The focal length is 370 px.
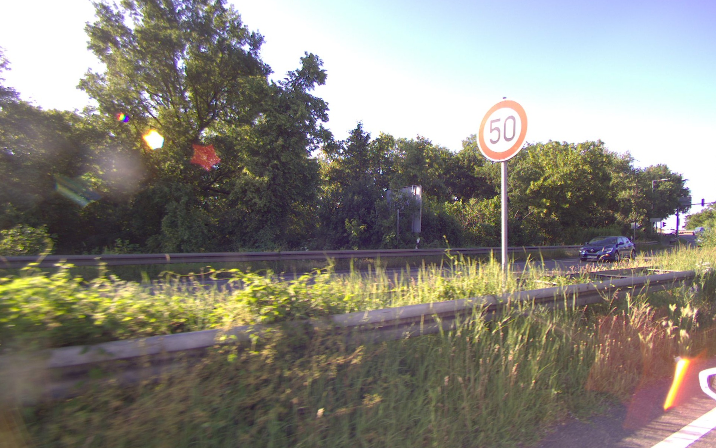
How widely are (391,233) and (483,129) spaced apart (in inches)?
495

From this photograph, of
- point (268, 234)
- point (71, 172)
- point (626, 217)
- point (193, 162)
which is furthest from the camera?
point (626, 217)

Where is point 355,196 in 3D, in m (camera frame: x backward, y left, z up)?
(-18.75, 0.10, 1.35)

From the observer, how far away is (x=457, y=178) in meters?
58.2

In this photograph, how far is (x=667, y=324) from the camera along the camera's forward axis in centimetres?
504

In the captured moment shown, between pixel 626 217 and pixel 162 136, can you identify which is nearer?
pixel 162 136

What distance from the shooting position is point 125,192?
788 inches

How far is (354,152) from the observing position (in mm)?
45214

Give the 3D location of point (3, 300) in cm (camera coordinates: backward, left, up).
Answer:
(-561, 537, -111)

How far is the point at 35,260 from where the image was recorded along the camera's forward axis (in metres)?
2.23

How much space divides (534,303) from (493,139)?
2.02 meters

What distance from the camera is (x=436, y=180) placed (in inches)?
1818

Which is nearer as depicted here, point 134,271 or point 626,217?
point 134,271

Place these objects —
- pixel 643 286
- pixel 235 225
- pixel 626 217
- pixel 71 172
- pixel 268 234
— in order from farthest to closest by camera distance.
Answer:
pixel 626 217 → pixel 71 172 → pixel 235 225 → pixel 268 234 → pixel 643 286

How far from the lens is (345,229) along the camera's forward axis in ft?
59.8

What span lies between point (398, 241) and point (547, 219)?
17.2m

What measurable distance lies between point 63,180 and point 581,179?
119ft

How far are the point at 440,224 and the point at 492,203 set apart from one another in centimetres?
916

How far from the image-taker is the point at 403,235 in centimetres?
1765

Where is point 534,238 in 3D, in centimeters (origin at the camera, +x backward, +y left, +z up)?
(-2820, -1358, -110)

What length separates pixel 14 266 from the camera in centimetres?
252

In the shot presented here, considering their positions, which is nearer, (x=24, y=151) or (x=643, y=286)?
(x=643, y=286)

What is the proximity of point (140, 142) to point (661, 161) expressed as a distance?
77492mm
